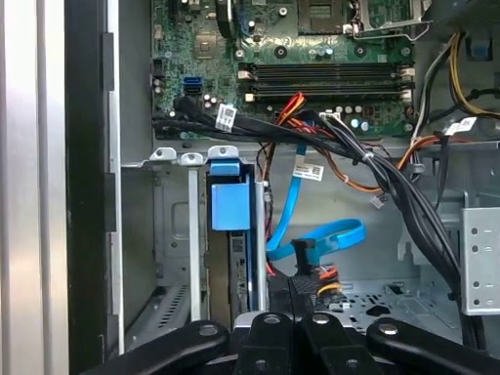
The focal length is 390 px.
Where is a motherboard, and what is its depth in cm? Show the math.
Position in the image: (278, 3)
Endpoints: (152, 22), (423, 22)
Size in pixels = 423 − 152 = 271 px
Real size ≈ 24.6 cm
Distance = focal length × real size / size in pixels = 390 × 24.6 / 271 = 35.4 cm
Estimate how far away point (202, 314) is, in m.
0.222
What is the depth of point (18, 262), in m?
0.374
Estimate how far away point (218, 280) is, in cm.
22.4
